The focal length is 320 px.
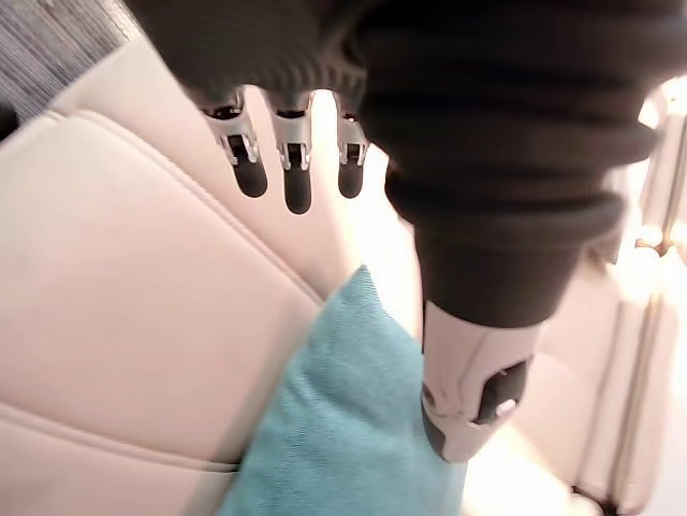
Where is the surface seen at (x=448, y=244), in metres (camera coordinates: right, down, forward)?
(0.020, -0.005, 0.066)

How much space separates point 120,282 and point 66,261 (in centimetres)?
3.3

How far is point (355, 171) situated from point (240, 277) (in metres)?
0.15

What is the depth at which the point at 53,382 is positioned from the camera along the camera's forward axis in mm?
195

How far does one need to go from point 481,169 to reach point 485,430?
76mm

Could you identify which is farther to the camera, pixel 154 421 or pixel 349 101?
pixel 154 421

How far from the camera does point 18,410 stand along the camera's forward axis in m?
0.19

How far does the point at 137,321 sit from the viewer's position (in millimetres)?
220

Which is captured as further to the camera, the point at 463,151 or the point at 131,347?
the point at 131,347

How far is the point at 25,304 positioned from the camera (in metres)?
0.19

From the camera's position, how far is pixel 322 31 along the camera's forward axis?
0.202ft

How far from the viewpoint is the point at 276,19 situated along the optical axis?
6.2 centimetres

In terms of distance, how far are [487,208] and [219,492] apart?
1.094 feet

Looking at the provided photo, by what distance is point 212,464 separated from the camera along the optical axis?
274 millimetres

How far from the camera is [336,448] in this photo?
267 millimetres

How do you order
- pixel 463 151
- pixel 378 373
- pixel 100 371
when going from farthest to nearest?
pixel 378 373
pixel 100 371
pixel 463 151

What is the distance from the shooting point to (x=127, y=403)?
221mm

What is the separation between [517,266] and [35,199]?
29.0 centimetres

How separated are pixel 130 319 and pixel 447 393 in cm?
21.7

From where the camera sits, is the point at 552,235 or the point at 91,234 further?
the point at 91,234

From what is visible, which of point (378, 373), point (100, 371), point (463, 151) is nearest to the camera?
point (463, 151)

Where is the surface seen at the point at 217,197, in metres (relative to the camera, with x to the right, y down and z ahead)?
(-0.103, -0.053, 0.248)

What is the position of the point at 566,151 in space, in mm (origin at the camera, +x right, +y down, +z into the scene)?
(37, -20, 56)
